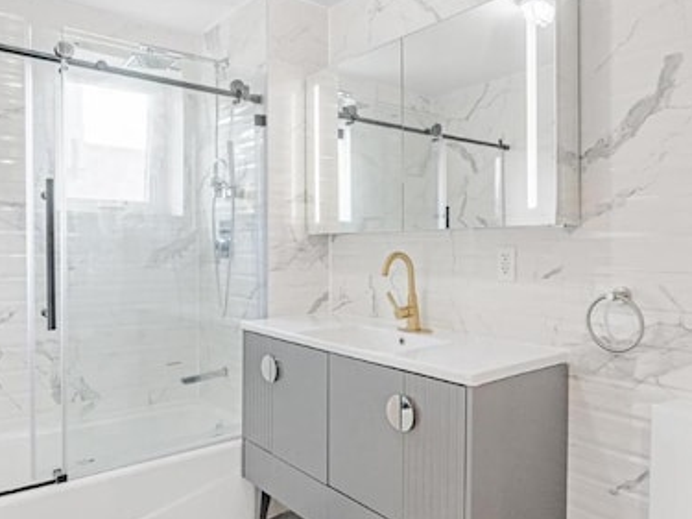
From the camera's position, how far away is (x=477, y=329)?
200 centimetres

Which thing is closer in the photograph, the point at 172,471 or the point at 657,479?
the point at 657,479

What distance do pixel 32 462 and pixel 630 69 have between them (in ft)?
8.24

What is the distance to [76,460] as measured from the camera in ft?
7.37

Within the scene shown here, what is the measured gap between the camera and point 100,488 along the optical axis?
2.19 m

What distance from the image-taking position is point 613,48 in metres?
1.56

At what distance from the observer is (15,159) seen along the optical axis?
2.80 meters

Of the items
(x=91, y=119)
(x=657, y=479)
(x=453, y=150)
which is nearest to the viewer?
(x=657, y=479)

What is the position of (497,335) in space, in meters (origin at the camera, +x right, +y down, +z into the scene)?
(0.54, 0.26, 1.92)

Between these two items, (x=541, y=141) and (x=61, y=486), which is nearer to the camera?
(x=541, y=141)

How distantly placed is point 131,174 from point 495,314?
5.35 ft

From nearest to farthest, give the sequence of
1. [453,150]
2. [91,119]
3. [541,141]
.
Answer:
[541,141] → [453,150] → [91,119]

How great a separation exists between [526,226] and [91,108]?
1.78m

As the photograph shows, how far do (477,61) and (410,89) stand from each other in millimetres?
348

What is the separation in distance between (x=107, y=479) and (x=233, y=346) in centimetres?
72

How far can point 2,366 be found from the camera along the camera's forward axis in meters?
2.79

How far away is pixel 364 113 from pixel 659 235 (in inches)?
52.6

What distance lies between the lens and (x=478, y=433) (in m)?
1.43

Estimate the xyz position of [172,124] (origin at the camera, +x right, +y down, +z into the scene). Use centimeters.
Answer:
(-75, -60, 259)

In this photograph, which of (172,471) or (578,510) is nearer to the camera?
(578,510)

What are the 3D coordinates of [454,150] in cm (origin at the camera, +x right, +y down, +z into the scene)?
(40, -40, 200)

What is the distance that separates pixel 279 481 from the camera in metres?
2.23

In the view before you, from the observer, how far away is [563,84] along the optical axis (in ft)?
5.27
